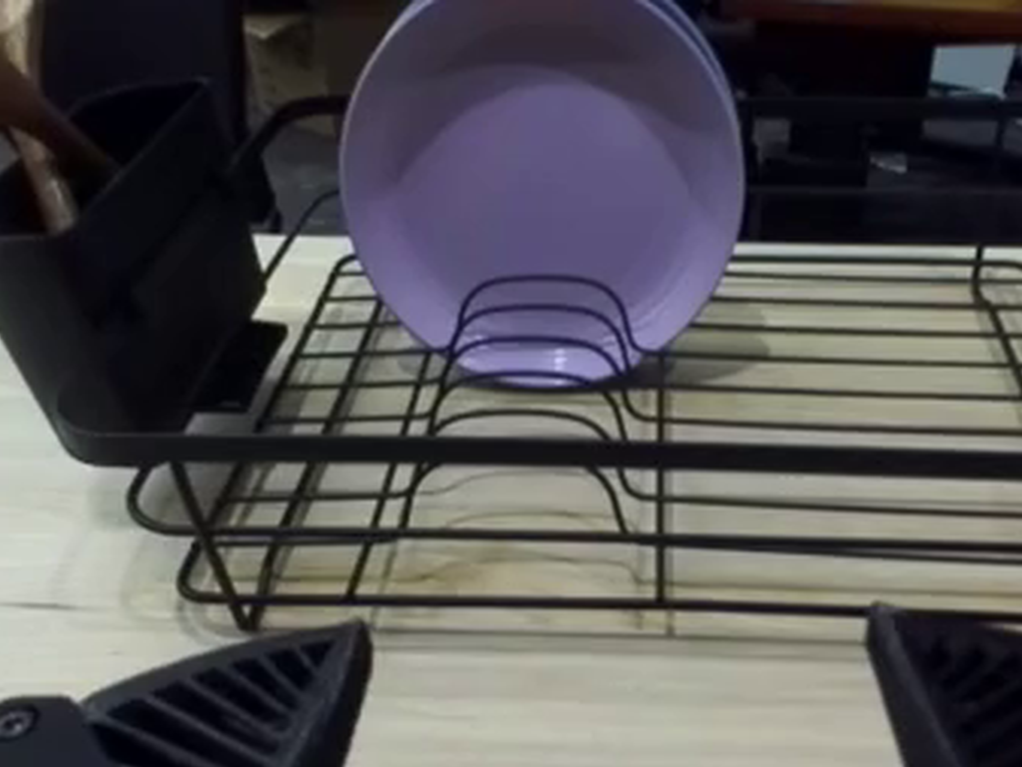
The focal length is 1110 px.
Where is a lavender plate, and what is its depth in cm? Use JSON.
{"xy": [541, 168], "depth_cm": 47.7}
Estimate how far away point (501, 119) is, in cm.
46.5
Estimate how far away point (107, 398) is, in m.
0.402
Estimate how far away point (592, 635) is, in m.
0.398
